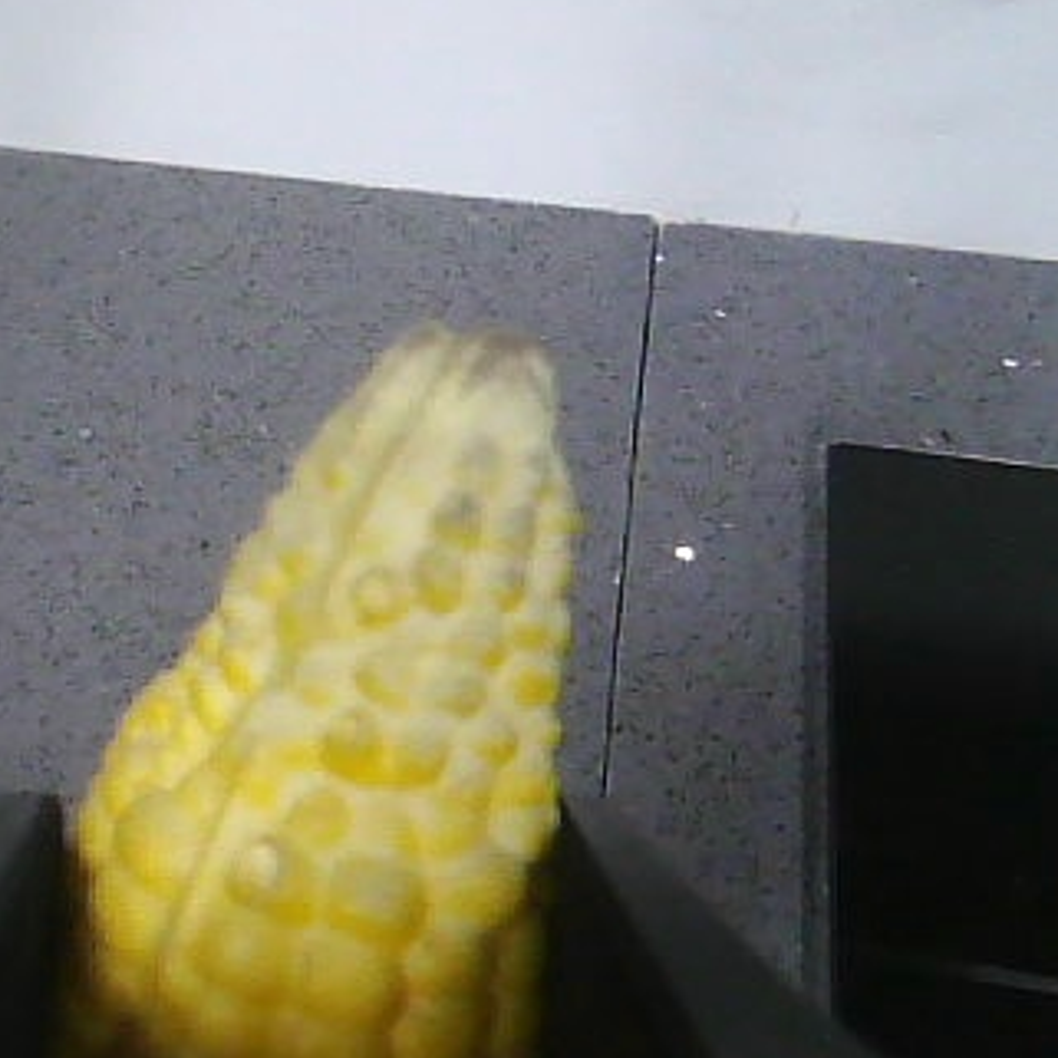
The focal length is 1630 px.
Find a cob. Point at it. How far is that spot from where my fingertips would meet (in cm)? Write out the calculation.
Where the fingertips would meet: pixel (303, 915), depth: about 12.0 cm
Cob: pixel (314, 822), depth: about 10.4 cm
Forward = object depth - fingertip depth = 10.4 - 12.0 = -1.6 cm
Right of the fingertips: about 0.1 cm
Down from the fingertips: about -1.0 cm
Straight-line distance = sqrt(forward^2 + right^2 + down^2) = sqrt((-1.6)^2 + 0.1^2 + (-1.0)^2) = 1.9 cm
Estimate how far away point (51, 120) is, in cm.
63.9
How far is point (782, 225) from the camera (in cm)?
60.8
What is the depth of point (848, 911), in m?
0.436
